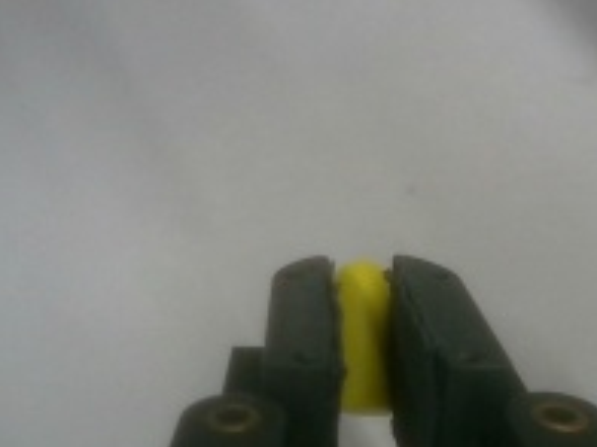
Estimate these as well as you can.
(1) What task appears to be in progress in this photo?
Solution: A gripper appears to be holding a yellow object over a pale surface.
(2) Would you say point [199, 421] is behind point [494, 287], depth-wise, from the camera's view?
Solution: no
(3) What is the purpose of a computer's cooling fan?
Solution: It moves air through the computer to carry heat away from its components.
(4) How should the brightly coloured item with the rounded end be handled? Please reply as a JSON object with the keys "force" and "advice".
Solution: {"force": "moderate", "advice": "Keep even pressure on both sides and move it smoothly so that it does not slip."}
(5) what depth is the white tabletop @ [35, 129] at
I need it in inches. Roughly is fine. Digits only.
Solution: 7
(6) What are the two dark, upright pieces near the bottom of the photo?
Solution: The jaws of a gripper
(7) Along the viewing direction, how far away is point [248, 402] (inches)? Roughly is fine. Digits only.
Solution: 3
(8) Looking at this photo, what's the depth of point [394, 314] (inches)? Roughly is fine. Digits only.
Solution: 4
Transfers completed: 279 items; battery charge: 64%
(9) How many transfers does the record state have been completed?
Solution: 279 items
